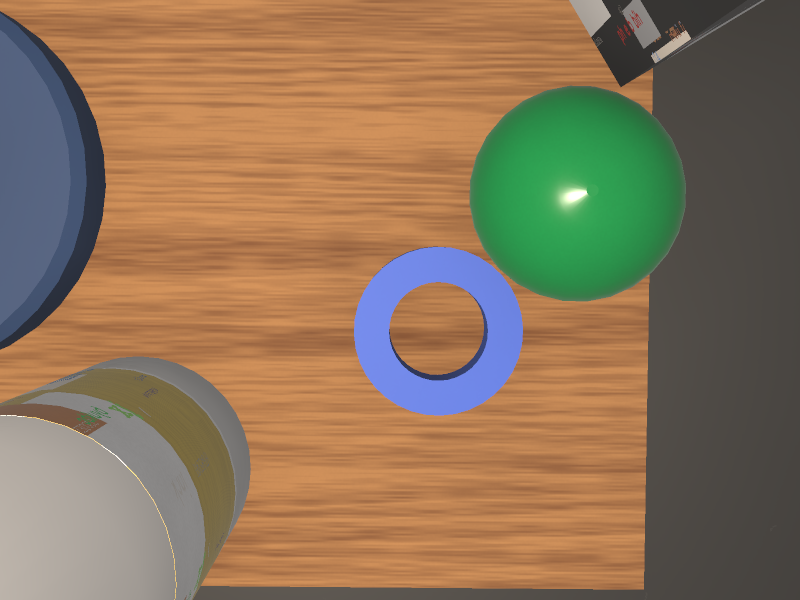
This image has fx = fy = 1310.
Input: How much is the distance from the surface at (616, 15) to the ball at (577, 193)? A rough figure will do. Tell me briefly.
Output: roughly 58 mm
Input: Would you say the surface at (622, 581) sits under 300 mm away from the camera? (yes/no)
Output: No
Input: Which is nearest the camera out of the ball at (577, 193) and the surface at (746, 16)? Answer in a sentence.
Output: I'd say the ball at (577, 193).
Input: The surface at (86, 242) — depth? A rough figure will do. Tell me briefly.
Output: Depth: 424 mm.
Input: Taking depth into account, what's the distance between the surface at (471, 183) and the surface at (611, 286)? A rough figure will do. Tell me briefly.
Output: 53 mm or so.
